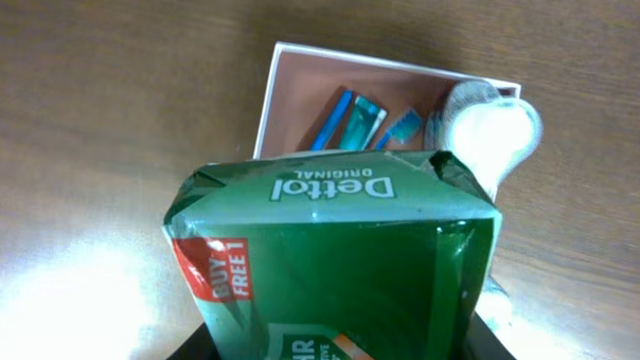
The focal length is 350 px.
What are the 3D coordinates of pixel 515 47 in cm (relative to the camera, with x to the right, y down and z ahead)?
(19.4, -13.2, 33.9)

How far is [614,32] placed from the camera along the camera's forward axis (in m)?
0.326

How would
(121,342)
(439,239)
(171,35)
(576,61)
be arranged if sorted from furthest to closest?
(121,342)
(171,35)
(576,61)
(439,239)

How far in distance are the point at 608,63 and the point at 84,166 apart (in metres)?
0.576

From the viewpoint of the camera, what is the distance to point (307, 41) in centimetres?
36.5

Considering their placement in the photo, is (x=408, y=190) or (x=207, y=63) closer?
(x=408, y=190)

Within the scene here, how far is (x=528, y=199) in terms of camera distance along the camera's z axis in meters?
0.345

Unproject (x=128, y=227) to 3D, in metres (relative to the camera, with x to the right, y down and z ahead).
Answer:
(-0.227, 0.056, 0.407)

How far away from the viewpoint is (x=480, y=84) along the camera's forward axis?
0.250 metres

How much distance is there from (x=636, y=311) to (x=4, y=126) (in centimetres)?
73.5

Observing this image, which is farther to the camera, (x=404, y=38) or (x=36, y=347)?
(x=36, y=347)

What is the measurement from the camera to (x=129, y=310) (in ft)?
1.357

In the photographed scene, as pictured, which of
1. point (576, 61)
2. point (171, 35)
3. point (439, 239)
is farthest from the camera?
point (171, 35)

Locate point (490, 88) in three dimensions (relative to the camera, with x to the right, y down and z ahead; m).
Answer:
(0.121, -0.065, 0.243)

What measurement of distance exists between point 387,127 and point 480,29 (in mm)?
134

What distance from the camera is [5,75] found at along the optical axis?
16.42 inches

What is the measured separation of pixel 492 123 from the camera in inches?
7.52

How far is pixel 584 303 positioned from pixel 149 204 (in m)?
0.480

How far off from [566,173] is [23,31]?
0.628m

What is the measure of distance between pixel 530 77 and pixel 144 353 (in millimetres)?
531

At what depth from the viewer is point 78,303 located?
42.3cm

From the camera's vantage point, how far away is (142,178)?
400mm

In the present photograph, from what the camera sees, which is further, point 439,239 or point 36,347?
point 36,347
